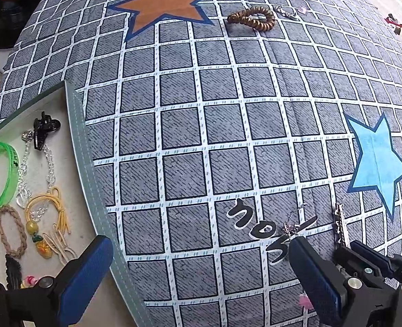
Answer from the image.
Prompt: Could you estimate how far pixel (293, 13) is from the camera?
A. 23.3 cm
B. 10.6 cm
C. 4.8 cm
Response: A.

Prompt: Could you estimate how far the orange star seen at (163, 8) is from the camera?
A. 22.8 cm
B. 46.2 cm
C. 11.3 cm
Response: A.

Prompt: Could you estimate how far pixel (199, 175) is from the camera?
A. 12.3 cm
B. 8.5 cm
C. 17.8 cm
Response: C.

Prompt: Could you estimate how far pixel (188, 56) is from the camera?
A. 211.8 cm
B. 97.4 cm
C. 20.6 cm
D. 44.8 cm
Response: C.

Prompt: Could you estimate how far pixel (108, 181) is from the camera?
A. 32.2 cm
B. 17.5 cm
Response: B.

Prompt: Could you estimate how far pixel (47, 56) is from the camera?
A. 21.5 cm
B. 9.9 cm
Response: A.

